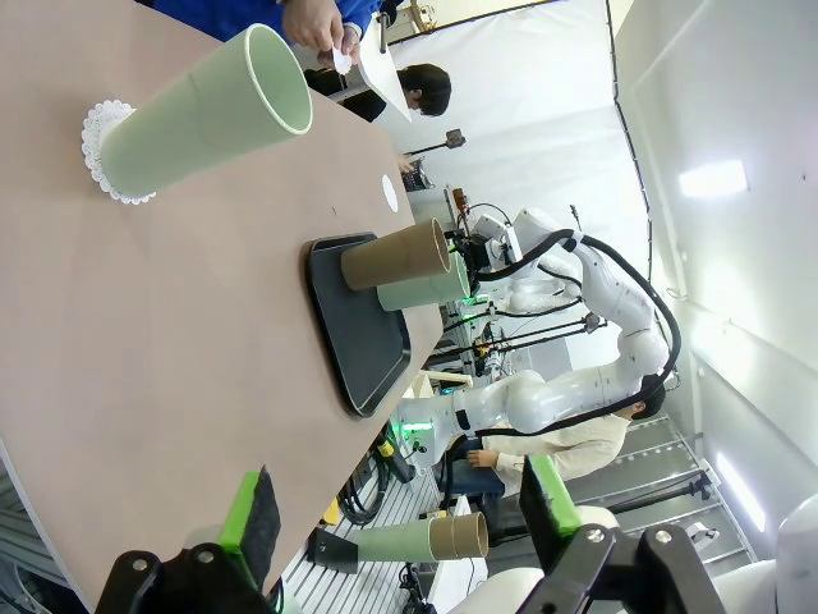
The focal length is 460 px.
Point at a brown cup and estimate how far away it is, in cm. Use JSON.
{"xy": [413, 252], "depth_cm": 66.9}
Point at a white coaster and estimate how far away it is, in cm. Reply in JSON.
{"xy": [106, 114], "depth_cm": 30.5}
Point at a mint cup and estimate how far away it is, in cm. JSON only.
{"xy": [243, 101], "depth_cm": 25.4}
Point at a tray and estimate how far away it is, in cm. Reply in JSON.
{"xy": [367, 344], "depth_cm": 73.6}
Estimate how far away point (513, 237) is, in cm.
103.8
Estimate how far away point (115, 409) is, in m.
0.275
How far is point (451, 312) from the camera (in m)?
2.653
